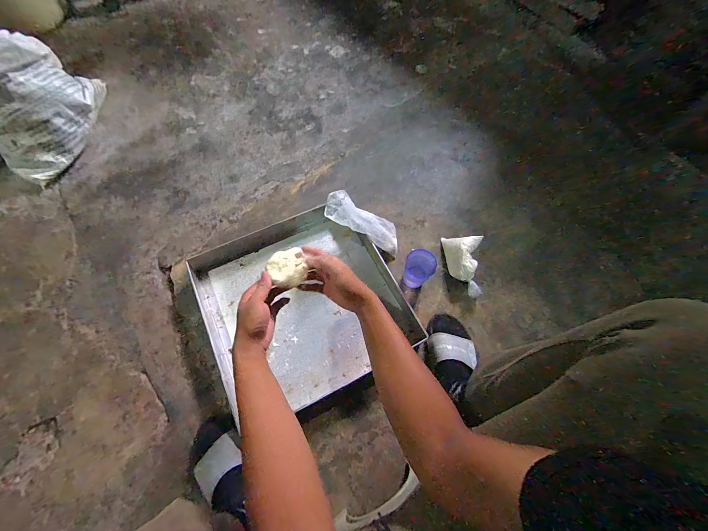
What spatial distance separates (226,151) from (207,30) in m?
0.662

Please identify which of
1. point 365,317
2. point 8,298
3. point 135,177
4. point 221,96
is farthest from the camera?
point 221,96

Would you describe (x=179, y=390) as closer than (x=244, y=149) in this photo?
Yes

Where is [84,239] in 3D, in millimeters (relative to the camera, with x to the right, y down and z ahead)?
(-752, -73, 834)

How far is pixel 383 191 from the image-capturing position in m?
0.906

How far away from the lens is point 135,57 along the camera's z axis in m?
1.153

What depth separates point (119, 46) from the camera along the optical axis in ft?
3.847

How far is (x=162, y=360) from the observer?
2.337 feet

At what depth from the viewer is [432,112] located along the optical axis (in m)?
1.061

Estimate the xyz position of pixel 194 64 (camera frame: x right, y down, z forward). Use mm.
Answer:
(-609, -767, 1142)

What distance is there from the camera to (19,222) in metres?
0.839

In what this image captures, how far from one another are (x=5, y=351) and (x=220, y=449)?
606 millimetres

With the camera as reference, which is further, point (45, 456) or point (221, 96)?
point (221, 96)

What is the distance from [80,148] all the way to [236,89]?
529 mm

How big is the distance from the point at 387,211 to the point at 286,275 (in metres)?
0.460

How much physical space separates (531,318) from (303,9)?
1.507 m

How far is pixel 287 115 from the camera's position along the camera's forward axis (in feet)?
3.443

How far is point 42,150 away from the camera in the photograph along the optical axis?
33.62 inches

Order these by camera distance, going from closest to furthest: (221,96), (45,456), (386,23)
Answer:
(45,456), (221,96), (386,23)

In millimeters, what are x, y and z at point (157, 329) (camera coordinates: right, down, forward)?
(-486, 159, 740)

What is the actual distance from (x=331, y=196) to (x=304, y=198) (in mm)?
173

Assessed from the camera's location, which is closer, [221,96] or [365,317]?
[365,317]

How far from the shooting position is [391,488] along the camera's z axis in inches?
23.98
